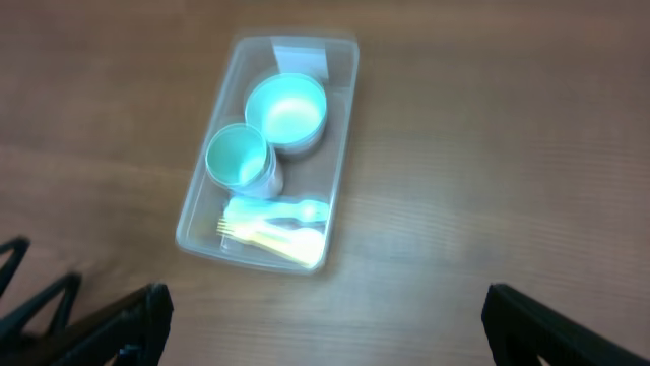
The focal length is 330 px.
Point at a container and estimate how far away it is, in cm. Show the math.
Location: (319, 56)
Edges: (248, 265), (290, 34)
Span in pixels = sqrt((290 - 248)^2 + (265 - 34)^2) = 235 px
Real span: about 33.6 cm
Distance = focal length * real span / span in pixels = 330 * 33.6 / 235 = 47.2 cm
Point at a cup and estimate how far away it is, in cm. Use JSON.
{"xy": [245, 169], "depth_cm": 45.0}
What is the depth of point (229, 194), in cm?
49.6
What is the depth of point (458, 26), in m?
0.558
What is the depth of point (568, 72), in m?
0.498
